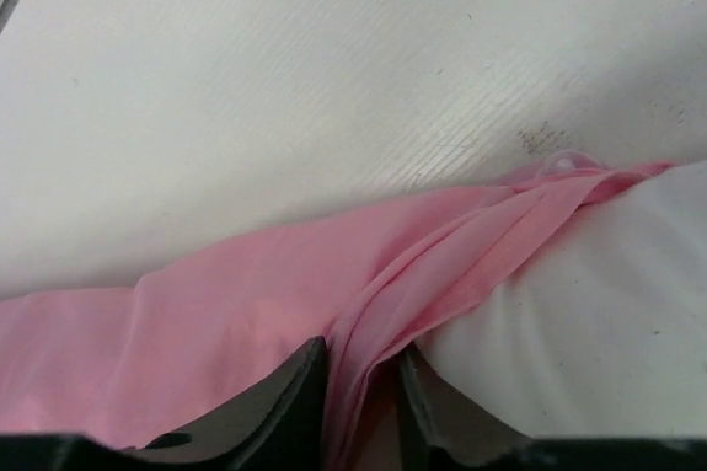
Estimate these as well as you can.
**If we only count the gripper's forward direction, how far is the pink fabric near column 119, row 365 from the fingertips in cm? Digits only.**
2.9

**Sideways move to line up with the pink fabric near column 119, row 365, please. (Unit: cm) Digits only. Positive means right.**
-11.4

